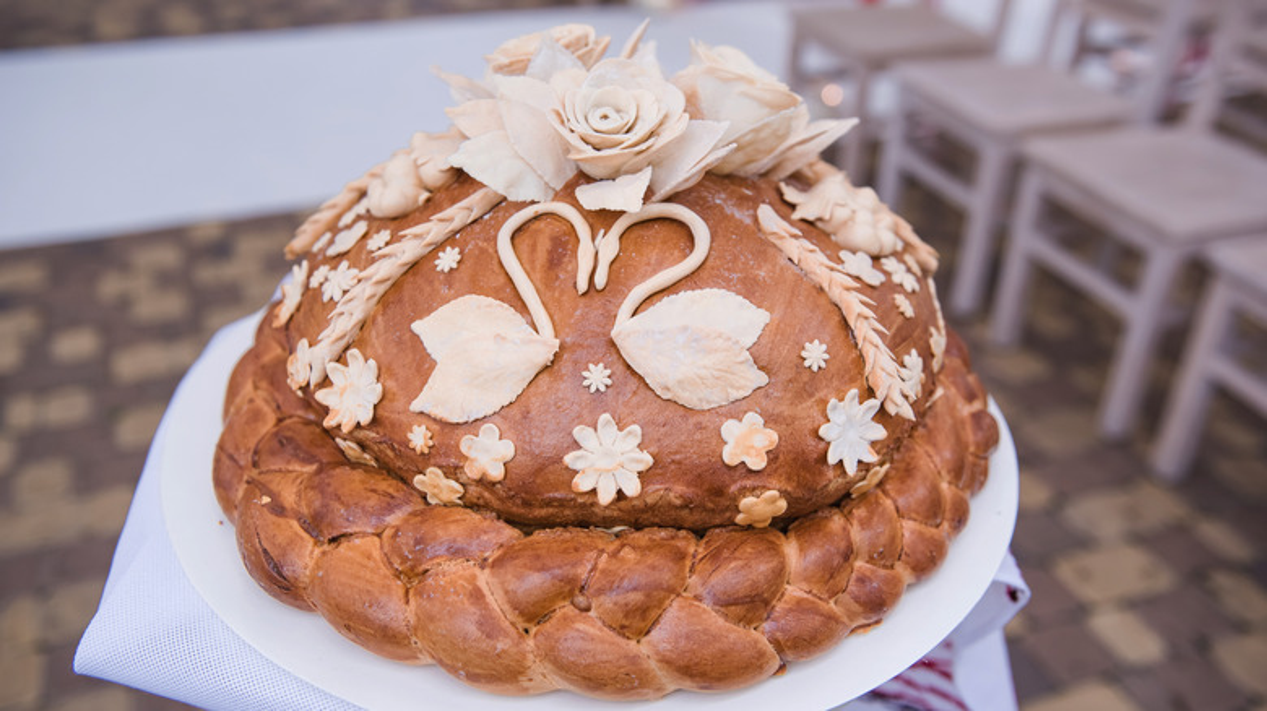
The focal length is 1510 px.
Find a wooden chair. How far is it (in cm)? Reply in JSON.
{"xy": [988, 133], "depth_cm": 268.2}
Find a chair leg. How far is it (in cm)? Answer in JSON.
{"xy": [1191, 388], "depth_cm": 234.0}
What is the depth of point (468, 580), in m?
1.24
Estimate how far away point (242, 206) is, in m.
3.39
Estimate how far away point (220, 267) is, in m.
3.10
